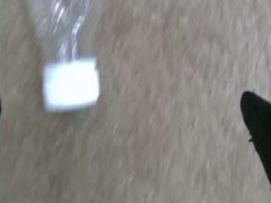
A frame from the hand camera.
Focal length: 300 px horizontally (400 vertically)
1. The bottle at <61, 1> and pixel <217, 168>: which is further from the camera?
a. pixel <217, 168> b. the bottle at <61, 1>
a
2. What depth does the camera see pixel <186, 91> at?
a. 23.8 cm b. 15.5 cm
a
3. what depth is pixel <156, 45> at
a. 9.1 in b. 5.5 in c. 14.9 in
a
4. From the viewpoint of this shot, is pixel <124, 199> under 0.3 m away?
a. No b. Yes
b
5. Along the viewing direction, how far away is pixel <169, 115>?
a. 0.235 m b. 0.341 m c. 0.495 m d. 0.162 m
a
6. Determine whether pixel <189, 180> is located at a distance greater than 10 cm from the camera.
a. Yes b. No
a
